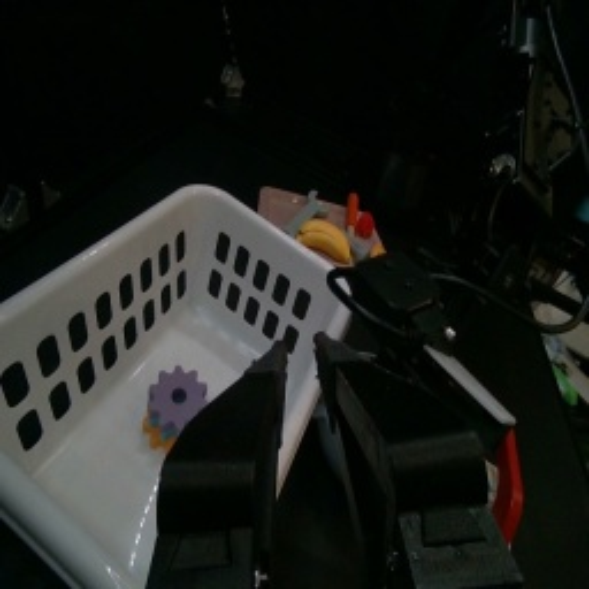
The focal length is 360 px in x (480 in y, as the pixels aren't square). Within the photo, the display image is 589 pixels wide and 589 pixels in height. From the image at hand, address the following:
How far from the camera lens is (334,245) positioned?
54.7 cm

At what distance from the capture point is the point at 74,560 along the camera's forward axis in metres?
0.175

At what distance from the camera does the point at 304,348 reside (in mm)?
372

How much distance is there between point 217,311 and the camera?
0.420m
